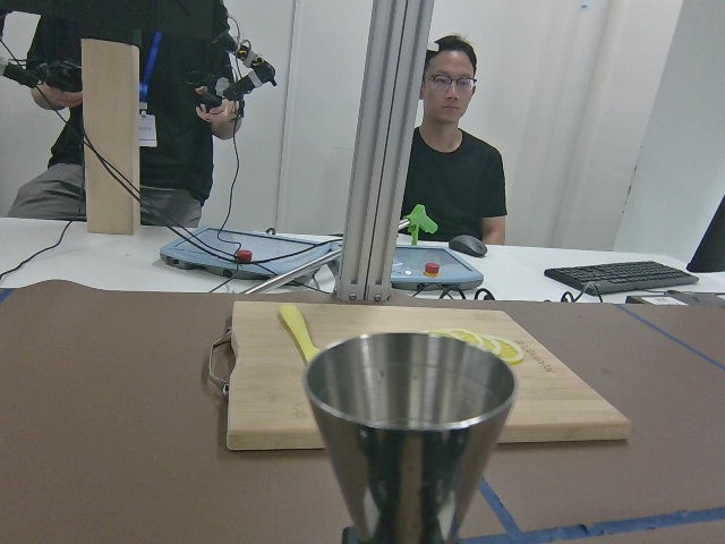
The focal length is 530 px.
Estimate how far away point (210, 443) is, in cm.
37.6
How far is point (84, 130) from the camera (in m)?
1.080
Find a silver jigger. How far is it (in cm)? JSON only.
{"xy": [411, 407], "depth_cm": 14.6}
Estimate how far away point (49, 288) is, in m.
0.585
